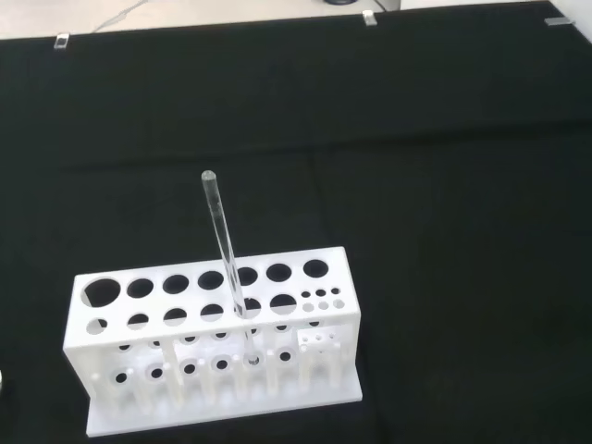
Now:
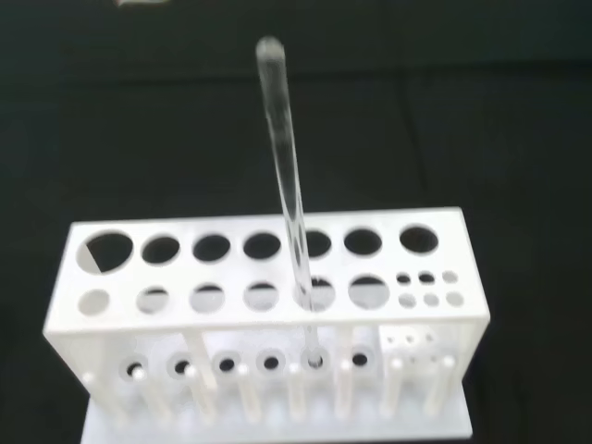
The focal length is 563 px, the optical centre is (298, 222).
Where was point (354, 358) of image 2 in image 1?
[281, 355]
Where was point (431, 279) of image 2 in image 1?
[323, 293]
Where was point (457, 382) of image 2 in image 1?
[351, 364]
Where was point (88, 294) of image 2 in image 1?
[92, 321]
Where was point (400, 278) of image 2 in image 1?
[303, 294]
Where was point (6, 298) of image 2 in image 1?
[18, 335]
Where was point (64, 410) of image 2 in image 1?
[71, 411]
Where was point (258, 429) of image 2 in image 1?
[215, 409]
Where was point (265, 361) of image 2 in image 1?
[217, 363]
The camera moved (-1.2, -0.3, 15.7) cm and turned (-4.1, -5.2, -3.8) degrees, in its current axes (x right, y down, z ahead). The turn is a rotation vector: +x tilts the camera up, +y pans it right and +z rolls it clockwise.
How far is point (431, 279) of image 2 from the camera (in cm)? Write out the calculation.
Match in image 1: (323, 293)
Lens distortion: small
Corrected for the turn = (323, 293) rotated by (4.1, 5.2, 3.8) degrees = (371, 256)
Disparity in x = 371 - 431 = -60 px
Pixels from centre = 371 - 298 = 73 px
Depth = (focal length * move right - pixels from centre * move ahead) / disparity = (563 * (-1.2) - 73 * 15.7) / (-60) = (-675.6 - 1146.1) / (-60) = -1821.7 / (-60) = 30.4 cm
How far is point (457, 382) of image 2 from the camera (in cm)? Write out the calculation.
Match in image 1: (351, 364)
Lens distortion: small
Corrected for the turn = (351, 364) rotated by (4.1, 5.2, 3.8) degrees = (394, 328)
Disparity in x = 394 - 457 = -63 px
Pixels from centre = 394 - 298 = 96 px
Depth = (focal length * move right - pixels from centre * move ahead) / disparity = (563 * (-1.2) - 96 * 15.7) / (-63) = (-675.6 - 1507.2) / (-63) = -2182.8 / (-63) = 34.6 cm
